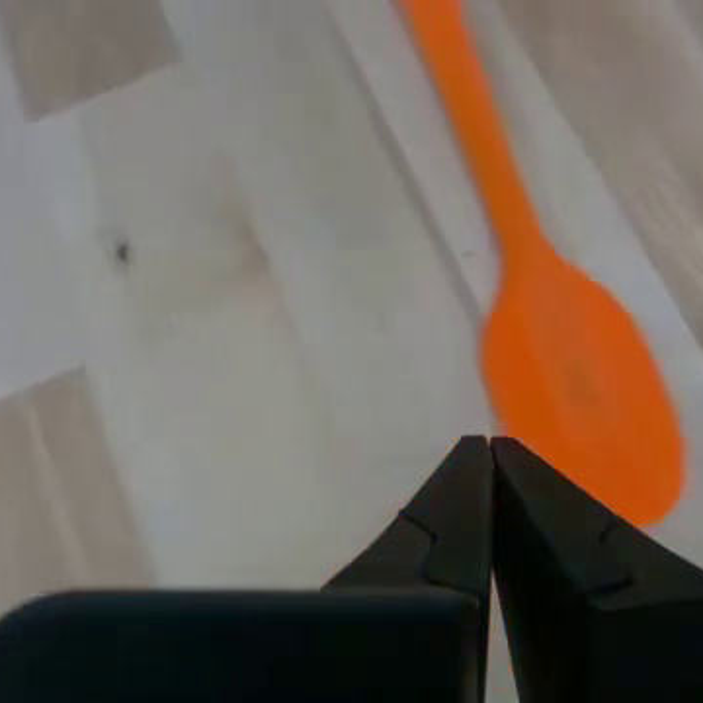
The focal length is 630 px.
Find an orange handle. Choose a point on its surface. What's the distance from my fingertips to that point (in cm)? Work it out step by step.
Where the fingertips would meet: pixel (491, 462), depth ≈ 10.9 cm
Orange handle: pixel (479, 124), depth ≈ 16.9 cm
Ahead = object depth − fingertip depth = 16.9 − 10.9 = 6.0 cm
Right of the fingertips ≈ 0.3 cm
Down from the fingertips ≈ -8.0 cm
Distance = √(ahead² + right² + down²) = √(6.0² + 0.3² + (-8.0)²) = 10.0 cm
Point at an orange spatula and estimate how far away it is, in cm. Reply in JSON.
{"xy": [575, 383], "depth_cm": 14.9}
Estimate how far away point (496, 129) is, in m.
0.17
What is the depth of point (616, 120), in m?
0.17
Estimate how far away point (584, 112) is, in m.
0.17
